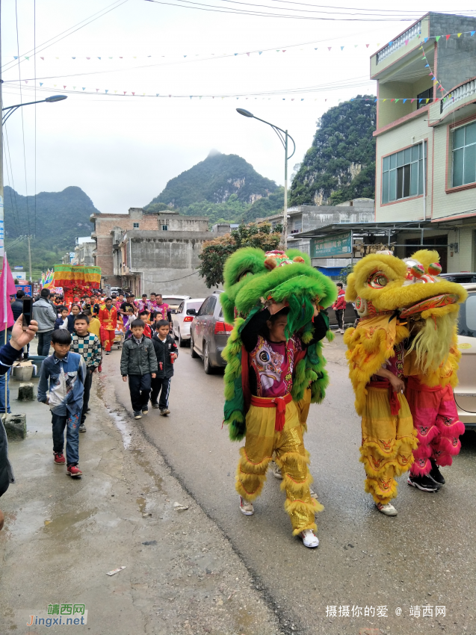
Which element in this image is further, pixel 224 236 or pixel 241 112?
pixel 224 236

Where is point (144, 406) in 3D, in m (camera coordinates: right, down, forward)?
(-1.40, 1.34, 7.15)

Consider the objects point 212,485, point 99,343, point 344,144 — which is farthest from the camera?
point 344,144

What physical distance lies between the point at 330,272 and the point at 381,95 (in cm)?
1088

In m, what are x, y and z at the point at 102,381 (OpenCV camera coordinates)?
(-2.85, 1.34, 10.03)

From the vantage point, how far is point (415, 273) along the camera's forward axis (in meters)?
3.85

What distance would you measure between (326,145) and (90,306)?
5573 centimetres

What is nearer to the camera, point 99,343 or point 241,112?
point 99,343

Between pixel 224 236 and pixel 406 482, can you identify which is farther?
pixel 224 236

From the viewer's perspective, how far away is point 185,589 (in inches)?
116

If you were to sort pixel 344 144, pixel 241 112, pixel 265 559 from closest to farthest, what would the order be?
pixel 265 559 → pixel 241 112 → pixel 344 144

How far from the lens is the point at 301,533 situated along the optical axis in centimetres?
342

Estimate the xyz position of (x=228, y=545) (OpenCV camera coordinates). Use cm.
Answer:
(-7, 164, 343)

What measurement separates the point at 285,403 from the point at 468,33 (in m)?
17.8

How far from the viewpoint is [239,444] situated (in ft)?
18.6

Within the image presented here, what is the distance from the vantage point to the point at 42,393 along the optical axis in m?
4.89

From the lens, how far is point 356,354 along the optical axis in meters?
3.90

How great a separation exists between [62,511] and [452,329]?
352 centimetres

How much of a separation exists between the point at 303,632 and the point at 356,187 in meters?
58.8

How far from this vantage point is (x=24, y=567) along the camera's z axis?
321 centimetres

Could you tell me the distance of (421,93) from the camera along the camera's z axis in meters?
19.8

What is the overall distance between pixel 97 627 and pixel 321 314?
256cm

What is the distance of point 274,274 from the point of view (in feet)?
11.4
